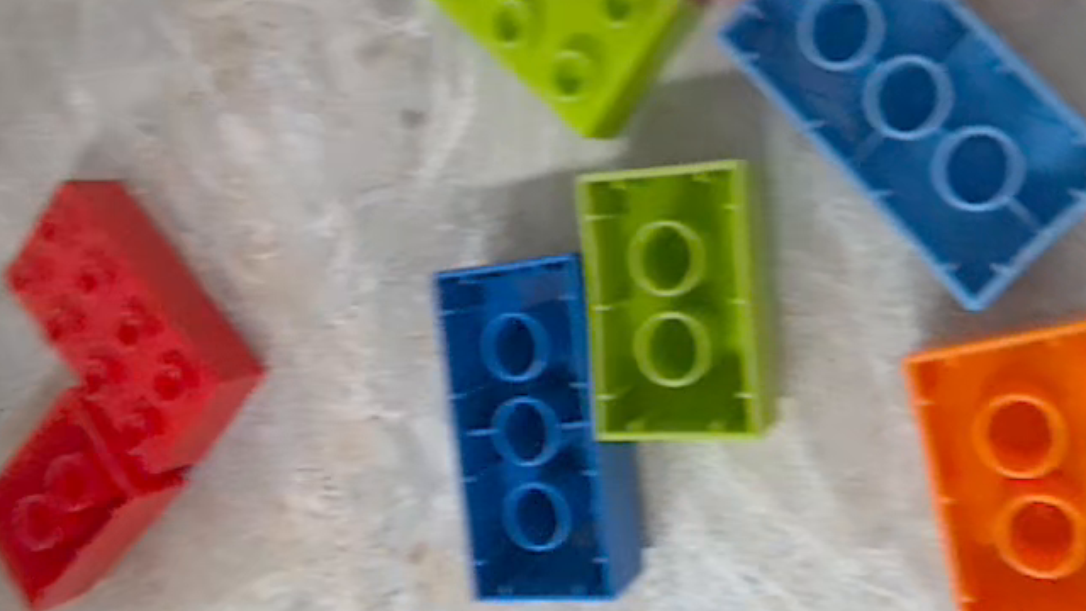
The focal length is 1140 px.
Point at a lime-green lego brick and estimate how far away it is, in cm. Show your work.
Pixel: (679, 331)
Edges: (591, 311), (757, 297)
Size in the image = √((757 − 591)² + (311 − 297)²) = 167 px
True size ≈ 3.2 cm
Distance from the camera = focal length × true size / size in the image = 1140 × 3.2 / 167 = 21.8 cm
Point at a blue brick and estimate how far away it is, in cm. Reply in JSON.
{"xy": [850, 34], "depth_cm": 20.2}
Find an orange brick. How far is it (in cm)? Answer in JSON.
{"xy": [1020, 409], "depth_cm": 19.8}
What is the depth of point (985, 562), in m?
0.201
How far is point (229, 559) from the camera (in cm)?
29.4
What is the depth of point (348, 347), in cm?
27.4
